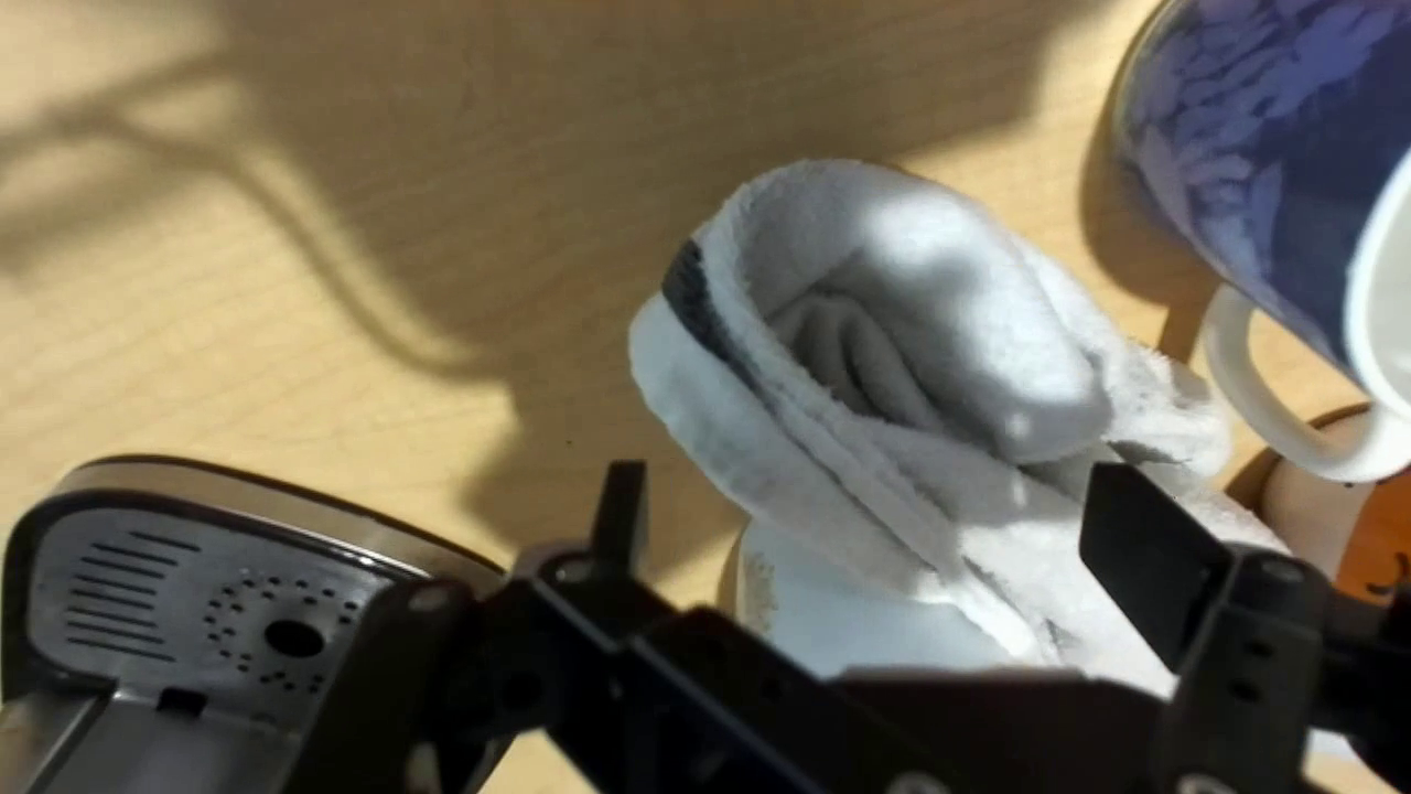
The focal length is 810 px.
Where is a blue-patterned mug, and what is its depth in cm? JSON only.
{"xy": [1261, 119], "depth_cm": 14.4}
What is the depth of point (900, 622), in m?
0.206
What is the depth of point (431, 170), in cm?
20.7
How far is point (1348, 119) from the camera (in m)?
0.124
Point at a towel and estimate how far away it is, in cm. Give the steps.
Location: (894, 382)
Opposite edges: (850, 573), (1072, 276)
Span in pixels = √((1072 - 850)² + (573 - 276)²) = 371 px
Actual span ≈ 9.1 cm
Depth = focal length × actual span / span in pixels = 810 × 9.1 / 371 = 19.9 cm
